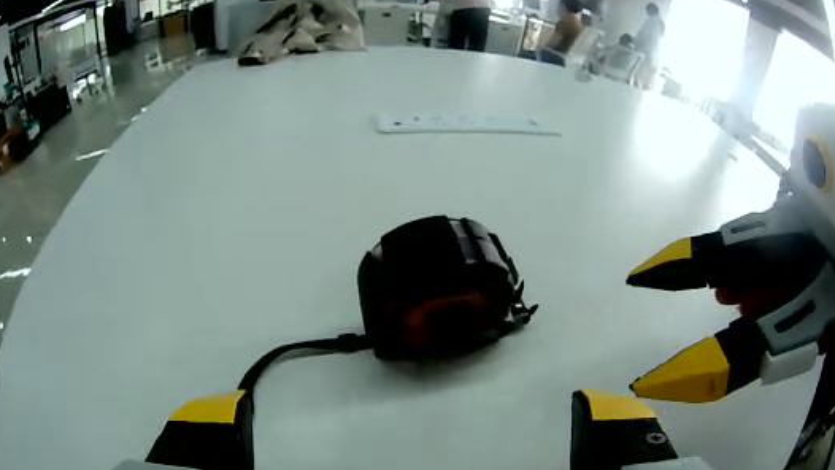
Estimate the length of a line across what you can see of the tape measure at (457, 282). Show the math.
Physical size ≈ 8.4 cm
Opposite edges: (360, 307), (514, 268)
Size in the image = √((514 - 360)² + (307 - 268)²) = 159 px
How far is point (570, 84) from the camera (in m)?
0.852
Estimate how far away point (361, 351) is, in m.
0.200
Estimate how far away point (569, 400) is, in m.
0.185
